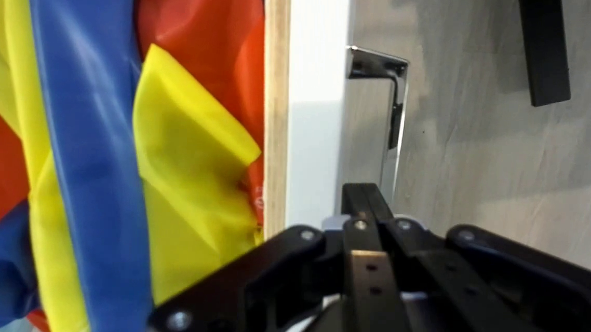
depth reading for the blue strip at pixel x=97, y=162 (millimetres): 172
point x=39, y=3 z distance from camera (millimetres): 156
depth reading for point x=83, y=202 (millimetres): 177
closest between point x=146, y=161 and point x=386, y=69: point x=146, y=161
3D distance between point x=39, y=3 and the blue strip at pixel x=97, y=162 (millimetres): 69
